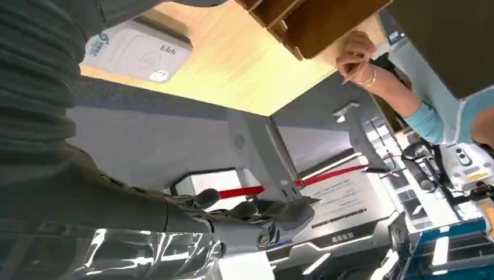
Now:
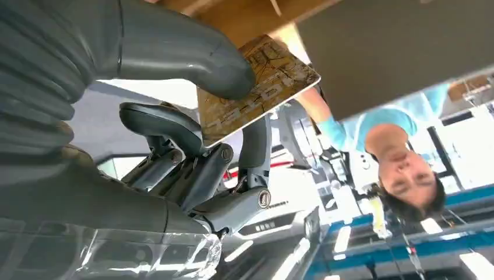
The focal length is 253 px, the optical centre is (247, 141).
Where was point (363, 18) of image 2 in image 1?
out of view
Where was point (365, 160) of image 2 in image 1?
[463, 155]
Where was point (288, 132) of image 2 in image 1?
[359, 134]
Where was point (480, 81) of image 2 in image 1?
out of view
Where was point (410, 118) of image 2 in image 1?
out of view
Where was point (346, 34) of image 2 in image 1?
out of view
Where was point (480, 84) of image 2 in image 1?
out of view
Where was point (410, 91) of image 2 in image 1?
out of view
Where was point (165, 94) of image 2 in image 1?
[245, 104]
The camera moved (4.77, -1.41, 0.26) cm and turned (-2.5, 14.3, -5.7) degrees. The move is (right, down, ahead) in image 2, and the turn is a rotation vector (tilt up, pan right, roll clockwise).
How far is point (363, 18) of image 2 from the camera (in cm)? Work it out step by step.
Match in image 1: out of view, so can't triangulate
Depth by eye ≈ 34.0 cm
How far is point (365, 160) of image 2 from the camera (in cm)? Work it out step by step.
Match in image 1: (463, 155)
Lens distortion: small
With the camera's turn undone = (463, 155) rotated by (2.5, -14.3, 5.7) degrees = (370, 158)
Disparity in x = 370 - 365 = 5 px, too small to triangulate
Depth by eye ≈ 201.5 cm
